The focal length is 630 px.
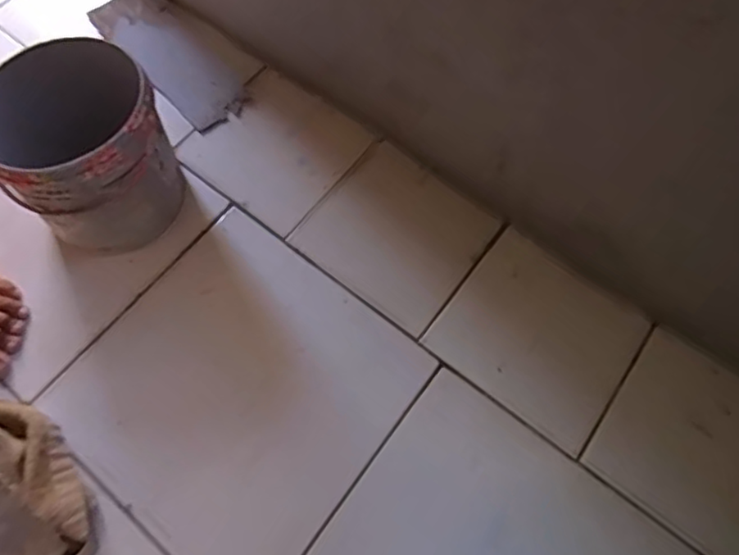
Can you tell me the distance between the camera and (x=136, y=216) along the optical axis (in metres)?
0.725

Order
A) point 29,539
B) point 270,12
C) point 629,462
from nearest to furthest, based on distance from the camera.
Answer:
point 29,539 → point 629,462 → point 270,12

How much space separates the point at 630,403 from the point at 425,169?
0.361 metres

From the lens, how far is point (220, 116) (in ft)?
2.752

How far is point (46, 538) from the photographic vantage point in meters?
0.603

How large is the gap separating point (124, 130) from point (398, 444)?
1.417 ft

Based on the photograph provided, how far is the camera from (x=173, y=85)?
0.855m

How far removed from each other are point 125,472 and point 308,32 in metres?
0.557

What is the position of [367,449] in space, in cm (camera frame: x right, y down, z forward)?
(-0.4, 17.9, 69.8)

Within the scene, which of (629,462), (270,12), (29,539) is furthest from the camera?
(270,12)

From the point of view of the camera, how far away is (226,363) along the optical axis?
2.385 ft

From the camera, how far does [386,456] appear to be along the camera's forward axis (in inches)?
27.30

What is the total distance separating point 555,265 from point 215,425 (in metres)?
0.432

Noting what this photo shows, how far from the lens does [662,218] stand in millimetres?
651

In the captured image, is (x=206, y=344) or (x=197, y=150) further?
(x=197, y=150)

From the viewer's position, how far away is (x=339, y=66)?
2.581 ft

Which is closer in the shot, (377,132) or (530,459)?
(530,459)

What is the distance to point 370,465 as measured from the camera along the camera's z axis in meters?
0.689

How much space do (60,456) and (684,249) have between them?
669mm

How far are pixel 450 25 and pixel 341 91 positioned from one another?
240mm

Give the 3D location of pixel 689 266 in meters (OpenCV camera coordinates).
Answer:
(0.333, -0.015, 0.673)

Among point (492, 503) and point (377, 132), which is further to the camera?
point (377, 132)

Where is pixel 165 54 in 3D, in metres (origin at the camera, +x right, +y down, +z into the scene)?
(-0.299, -0.327, 0.873)
